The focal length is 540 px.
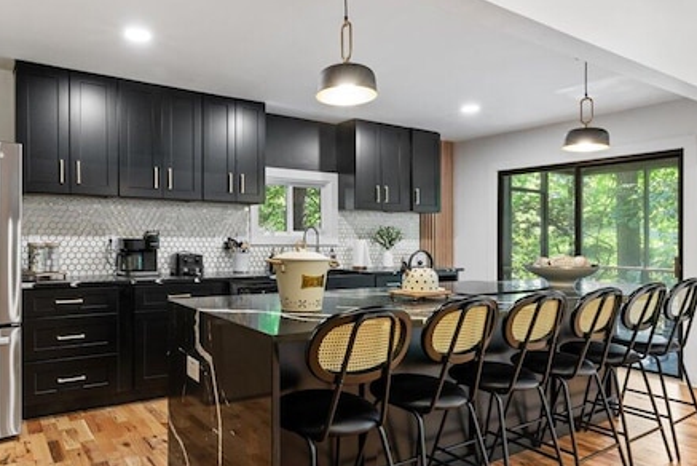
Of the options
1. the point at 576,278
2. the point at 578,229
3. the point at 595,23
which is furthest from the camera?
the point at 578,229

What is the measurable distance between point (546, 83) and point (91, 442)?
14.1ft

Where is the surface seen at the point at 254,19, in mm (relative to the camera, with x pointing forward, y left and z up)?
(3145, 561, 1252)

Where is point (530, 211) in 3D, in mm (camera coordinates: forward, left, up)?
(6377, -2042, 239)

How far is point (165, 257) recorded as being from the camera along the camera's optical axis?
465 centimetres

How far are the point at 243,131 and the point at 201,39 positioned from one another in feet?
4.74

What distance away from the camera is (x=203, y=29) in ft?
10.6

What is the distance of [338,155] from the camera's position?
5886mm

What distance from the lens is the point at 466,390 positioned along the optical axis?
2583 millimetres

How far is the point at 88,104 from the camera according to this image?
3926 millimetres

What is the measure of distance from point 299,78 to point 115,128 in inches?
59.0

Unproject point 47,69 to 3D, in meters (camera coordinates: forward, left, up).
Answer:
(3.74, 2.20, 1.20)

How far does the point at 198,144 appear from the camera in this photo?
450cm

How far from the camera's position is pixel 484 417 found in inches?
121

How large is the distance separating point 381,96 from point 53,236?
3.02 meters

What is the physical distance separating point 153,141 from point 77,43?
1.05 m

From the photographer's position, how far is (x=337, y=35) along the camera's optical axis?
343 cm

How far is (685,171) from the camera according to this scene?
16.7ft

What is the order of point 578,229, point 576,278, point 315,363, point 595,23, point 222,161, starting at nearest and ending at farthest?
point 315,363
point 595,23
point 576,278
point 222,161
point 578,229

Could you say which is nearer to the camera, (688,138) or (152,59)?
(152,59)

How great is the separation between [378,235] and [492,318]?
3.97m

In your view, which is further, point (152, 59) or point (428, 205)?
point (428, 205)

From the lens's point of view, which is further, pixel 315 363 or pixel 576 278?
pixel 576 278
